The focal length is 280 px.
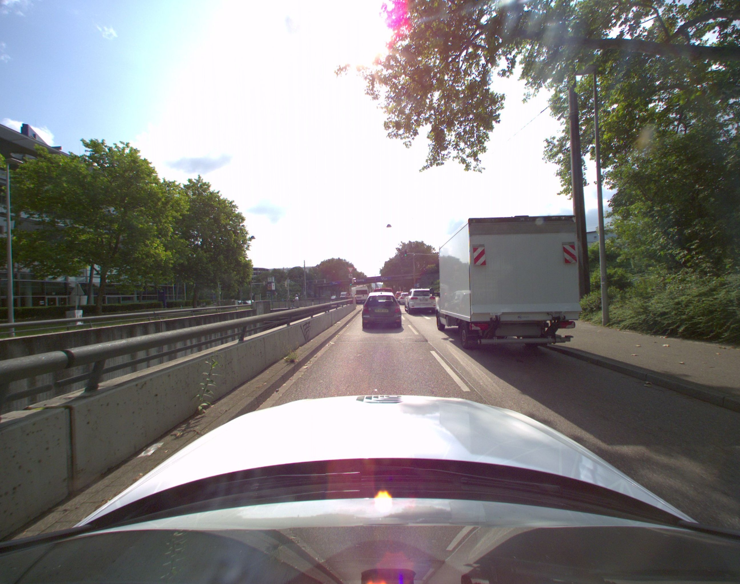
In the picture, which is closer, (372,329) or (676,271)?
(676,271)

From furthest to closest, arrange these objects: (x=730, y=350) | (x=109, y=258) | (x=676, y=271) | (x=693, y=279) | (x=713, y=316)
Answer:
(x=109, y=258), (x=676, y=271), (x=693, y=279), (x=713, y=316), (x=730, y=350)

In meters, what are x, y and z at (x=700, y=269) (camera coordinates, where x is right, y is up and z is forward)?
(8.66, 0.54, 7.38)

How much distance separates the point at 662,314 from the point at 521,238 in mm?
4454

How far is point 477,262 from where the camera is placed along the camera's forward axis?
21.2 ft

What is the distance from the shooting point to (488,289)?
651cm

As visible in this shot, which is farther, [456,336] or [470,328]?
[456,336]

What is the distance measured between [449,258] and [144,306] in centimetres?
4471

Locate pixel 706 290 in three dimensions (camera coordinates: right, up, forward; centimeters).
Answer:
(775, 1, 648)

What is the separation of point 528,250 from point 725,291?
14.2ft

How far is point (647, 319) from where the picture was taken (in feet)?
24.7

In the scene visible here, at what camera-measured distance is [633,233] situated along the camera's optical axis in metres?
10.1

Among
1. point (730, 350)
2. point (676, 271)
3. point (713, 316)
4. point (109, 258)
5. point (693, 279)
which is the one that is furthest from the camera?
point (109, 258)

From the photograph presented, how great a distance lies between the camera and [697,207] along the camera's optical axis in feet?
24.6

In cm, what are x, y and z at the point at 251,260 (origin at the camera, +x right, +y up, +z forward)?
(-1773, 424, 3963)

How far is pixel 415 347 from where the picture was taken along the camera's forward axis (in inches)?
303

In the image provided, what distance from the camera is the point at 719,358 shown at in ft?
16.2

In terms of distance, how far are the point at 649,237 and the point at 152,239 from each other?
31635 mm

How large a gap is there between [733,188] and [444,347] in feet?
33.0

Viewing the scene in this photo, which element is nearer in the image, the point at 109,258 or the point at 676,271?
the point at 676,271

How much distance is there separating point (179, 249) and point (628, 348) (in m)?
33.9

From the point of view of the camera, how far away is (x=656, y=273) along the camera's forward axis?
9.24m

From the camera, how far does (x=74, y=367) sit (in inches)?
354
